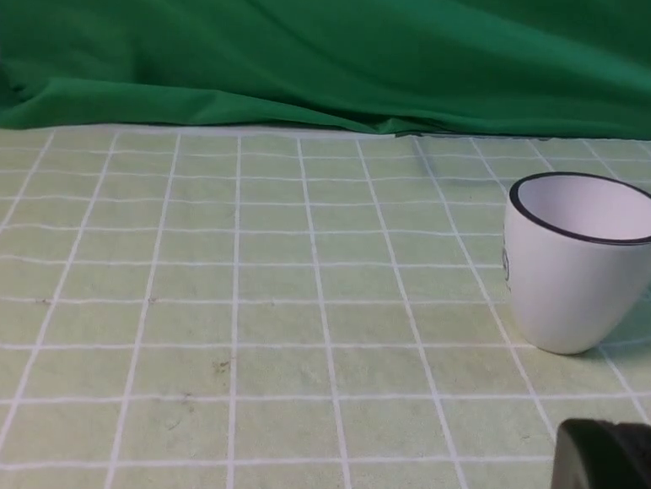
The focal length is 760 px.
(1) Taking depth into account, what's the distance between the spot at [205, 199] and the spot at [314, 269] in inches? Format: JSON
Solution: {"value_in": 4.3}
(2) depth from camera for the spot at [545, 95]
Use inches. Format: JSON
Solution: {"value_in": 25.2}
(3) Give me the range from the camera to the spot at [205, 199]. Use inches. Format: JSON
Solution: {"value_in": 20.2}
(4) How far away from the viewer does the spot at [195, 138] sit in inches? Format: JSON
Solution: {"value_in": 23.7}
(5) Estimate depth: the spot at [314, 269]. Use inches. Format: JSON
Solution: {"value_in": 17.5}
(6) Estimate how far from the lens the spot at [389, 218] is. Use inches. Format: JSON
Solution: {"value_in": 20.0}
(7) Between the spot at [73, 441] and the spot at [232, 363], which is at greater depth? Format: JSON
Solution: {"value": "spot at [232, 363]"}
